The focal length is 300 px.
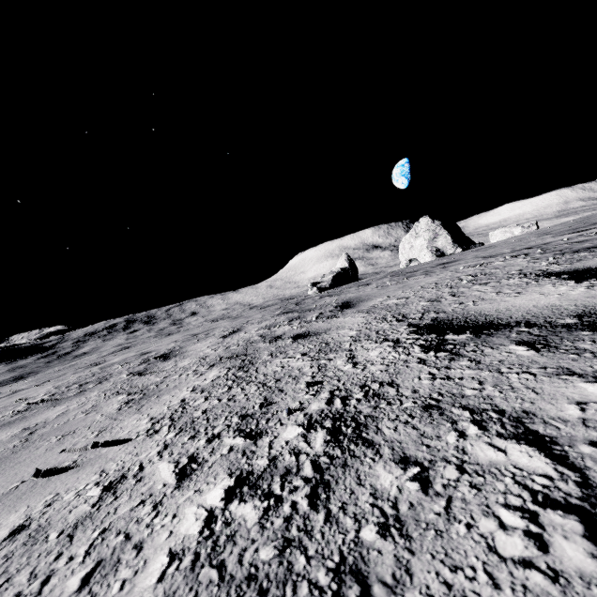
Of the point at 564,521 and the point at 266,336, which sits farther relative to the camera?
the point at 266,336

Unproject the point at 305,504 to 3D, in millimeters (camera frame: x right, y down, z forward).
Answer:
(16, 468, 680)

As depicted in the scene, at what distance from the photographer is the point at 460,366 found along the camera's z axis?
1.13 m

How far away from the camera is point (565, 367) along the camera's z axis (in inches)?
35.8

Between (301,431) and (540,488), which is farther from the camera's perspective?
(301,431)

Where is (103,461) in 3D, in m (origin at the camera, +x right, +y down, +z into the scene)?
(-0.83, 0.70, 1.27)

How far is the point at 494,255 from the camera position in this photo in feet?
16.3

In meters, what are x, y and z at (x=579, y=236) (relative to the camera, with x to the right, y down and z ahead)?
(3.81, -0.84, 4.09)

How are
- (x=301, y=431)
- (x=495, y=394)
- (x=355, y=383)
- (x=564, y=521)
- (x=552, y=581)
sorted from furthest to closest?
1. (x=355, y=383)
2. (x=301, y=431)
3. (x=495, y=394)
4. (x=564, y=521)
5. (x=552, y=581)

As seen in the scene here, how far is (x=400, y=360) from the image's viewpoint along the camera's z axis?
137cm

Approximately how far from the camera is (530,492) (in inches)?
21.4

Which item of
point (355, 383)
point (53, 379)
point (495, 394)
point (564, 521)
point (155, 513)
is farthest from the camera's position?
point (53, 379)

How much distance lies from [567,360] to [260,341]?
2.53 meters

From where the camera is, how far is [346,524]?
59cm

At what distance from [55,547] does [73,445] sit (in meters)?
0.99

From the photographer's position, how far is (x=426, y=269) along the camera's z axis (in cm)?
645

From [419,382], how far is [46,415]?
3112 millimetres

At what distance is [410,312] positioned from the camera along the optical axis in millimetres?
2317

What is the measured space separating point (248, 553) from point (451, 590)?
372 mm

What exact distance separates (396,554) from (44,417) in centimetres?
315

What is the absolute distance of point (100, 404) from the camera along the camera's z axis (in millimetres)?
2452

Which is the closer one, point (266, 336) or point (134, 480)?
point (134, 480)

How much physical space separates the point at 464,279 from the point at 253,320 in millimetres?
3797
